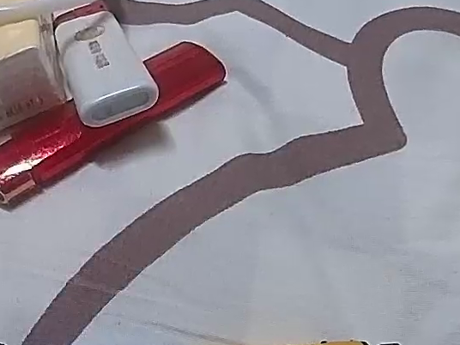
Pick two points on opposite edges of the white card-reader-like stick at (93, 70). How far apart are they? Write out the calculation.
Real size ≈ 2.3 cm
Edges: (65, 81), (137, 55)
Size in the image = √((137 - 65)² + (81 - 55)²) = 77 px
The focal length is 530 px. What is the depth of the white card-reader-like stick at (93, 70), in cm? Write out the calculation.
Distance from the camera = focal length · real size / size in the image = 530 · 2.3 / 77 = 15.8 cm
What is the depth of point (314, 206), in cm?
13.0
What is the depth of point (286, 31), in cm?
17.5
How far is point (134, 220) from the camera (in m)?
0.132
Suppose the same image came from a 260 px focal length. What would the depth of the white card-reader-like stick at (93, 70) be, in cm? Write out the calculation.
Distance from the camera = focal length · real size / size in the image = 260 · 2.3 / 77 = 7.8 cm
